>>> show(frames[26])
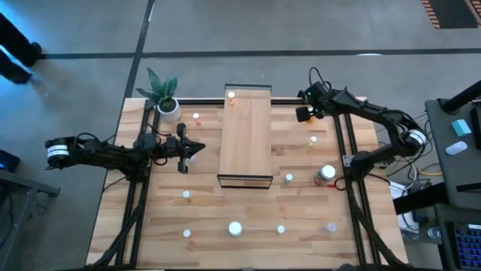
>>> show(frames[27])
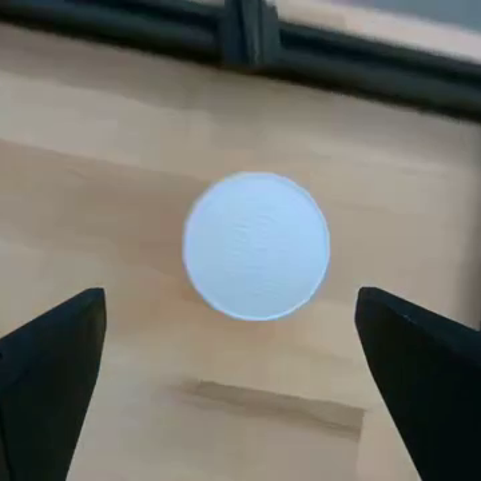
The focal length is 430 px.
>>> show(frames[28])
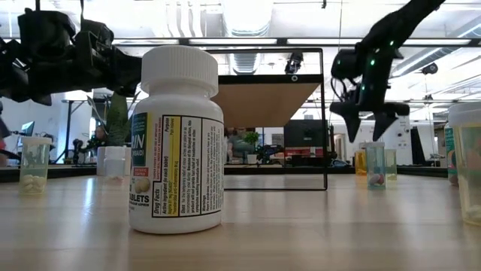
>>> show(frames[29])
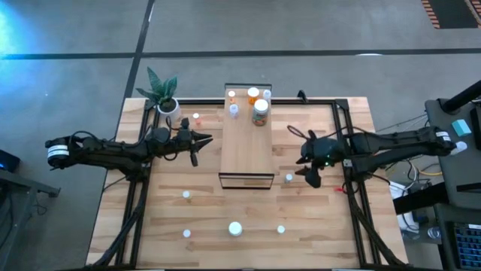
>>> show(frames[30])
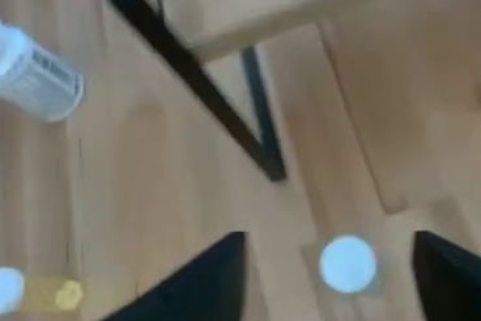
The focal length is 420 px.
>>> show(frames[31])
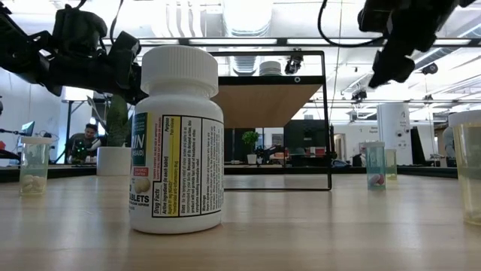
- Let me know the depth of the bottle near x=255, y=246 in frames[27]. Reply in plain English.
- That's 13.9 cm.
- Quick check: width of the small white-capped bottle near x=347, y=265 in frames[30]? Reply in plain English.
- 2.7 cm
